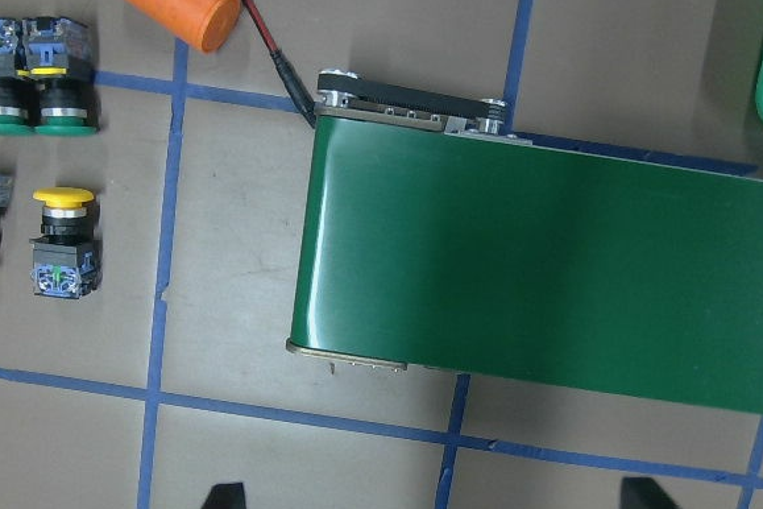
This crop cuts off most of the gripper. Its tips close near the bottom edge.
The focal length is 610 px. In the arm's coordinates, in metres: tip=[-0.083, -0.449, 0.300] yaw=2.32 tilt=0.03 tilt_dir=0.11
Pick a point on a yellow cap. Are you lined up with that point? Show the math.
Yellow cap: at (56, 198)
Where the gripper would land: (408, 314)
Offset right in the picture ≈ -0.246 m
Offset up in the picture ≈ 0.080 m
Picture right, in the arm's axes = (cos(yaw), sin(yaw)) = (cos(2.32), sin(2.32)) = (-0.681, 0.732)
Picture up, in the arm's axes = (-sin(yaw), cos(yaw)) = (-0.732, -0.681)
Move = offset right × picture right + offset up × picture up = -0.246 × (-0.681, 0.732) + 0.080 × (-0.732, -0.681) = (0.109, -0.235) m
Goal = tip + move = (-0.083, -0.449) + (0.109, -0.235) = (0.026, -0.684) m
Distance to move = √(0.109² + (-0.235)²) = 0.259 m
Lined up (within 0.02 m)? 0.259 ≥ 0.02, so no
